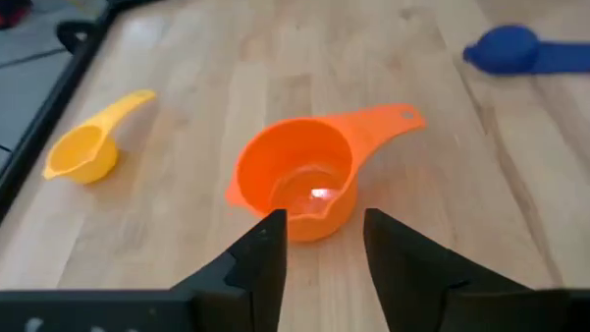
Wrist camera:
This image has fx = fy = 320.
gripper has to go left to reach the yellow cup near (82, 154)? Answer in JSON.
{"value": true}
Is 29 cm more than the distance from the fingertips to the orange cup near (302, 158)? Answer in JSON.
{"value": true}
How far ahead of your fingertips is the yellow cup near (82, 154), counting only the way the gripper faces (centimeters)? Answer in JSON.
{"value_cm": 23.1}
